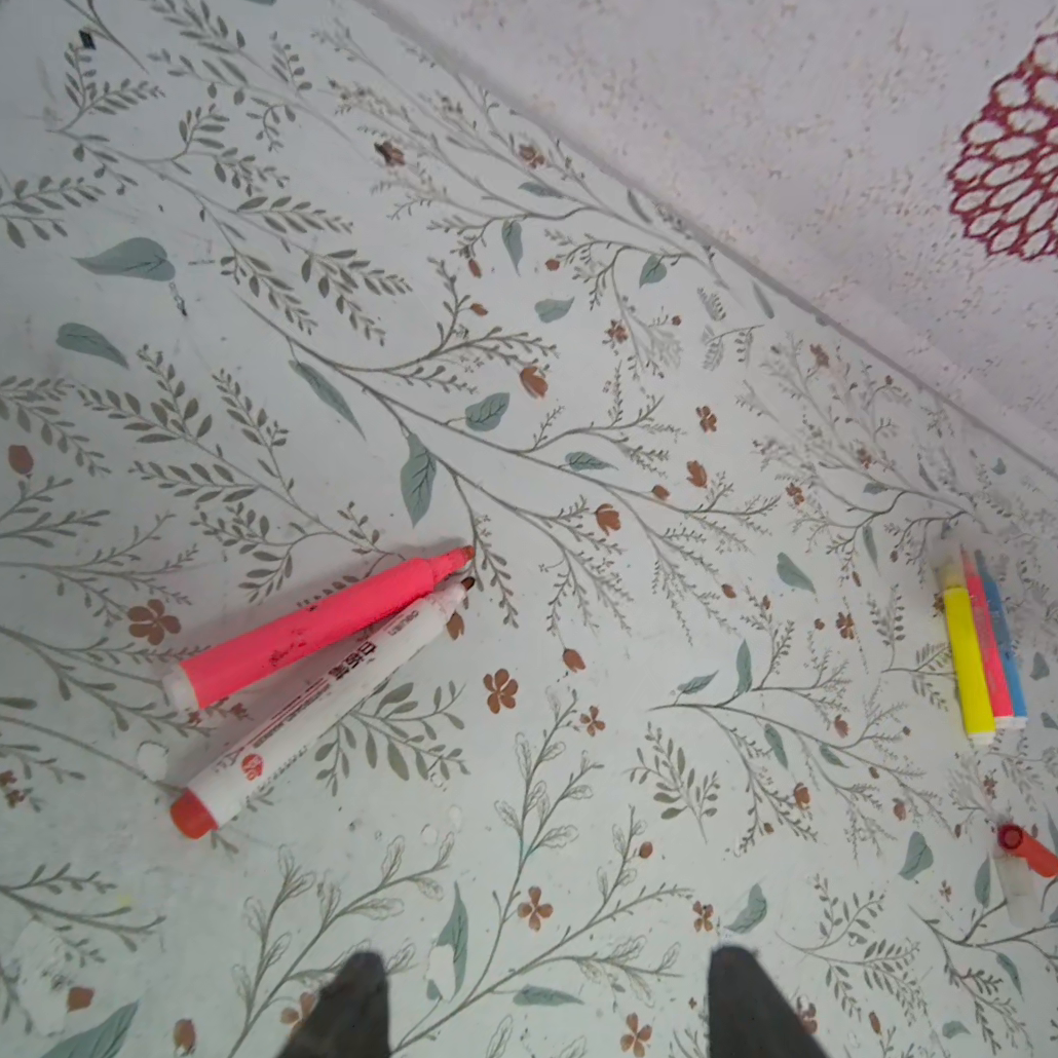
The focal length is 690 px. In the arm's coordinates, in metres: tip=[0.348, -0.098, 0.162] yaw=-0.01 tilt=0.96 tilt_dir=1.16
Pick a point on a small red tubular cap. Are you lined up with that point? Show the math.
Small red tubular cap: at (1026, 848)
Going straight down, the gripper lands at: (306, 936)
Error right in the image ≈ 0.410 m
Error up in the image ≈ 0.032 m
Image right, in the arm's axes = (cos(yaw), sin(yaw)) = (cos(-0.01), sin(-0.01)) = (1.000, -0.010)
Image up, in the arm's axes = (-sin(yaw), cos(yaw)) = (0.010, 1.000)
Move = error right · image right + error up · image up = 0.410 · (1.000, -0.010) + 0.032 · (0.010, 1.000) = (0.410, 0.028) m
New position = tip + move = (0.348, -0.098) + (0.410, 0.028) = (0.758, -0.070) m
Distance to move = √(0.410² + 0.028²) = 0.411 m
Lined up (within 0.02 m)? 0.411 ≥ 0.02, so no
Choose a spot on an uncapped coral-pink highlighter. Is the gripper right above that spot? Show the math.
Uncapped coral-pink highlighter: at (312, 628)
Going straight down, the gripper lands at: (306, 936)
Error right in the image ≈ -0.012 m
Error up in the image ≈ 0.093 m
Image right, in the arm's axes = (cos(yaw), sin(yaw)) = (cos(-0.01), sin(-0.01)) = (1.000, -0.010)
Image up, in the arm's axes = (-sin(yaw), cos(yaw)) = (0.010, 1.000)
Move = error right · image right + error up · image up = -0.012 · (1.000, -0.010) + 0.093 · (0.010, 1.000) = (-0.011, 0.093) m
New position = tip + move = (0.348, -0.098) + (-0.011, 0.093) = (0.337, -0.005) m
Distance to move = √((-0.011)² + 0.093²) = 0.094 m
Lined up (within 0.02 m)? 0.094 ≥ 0.02, so no
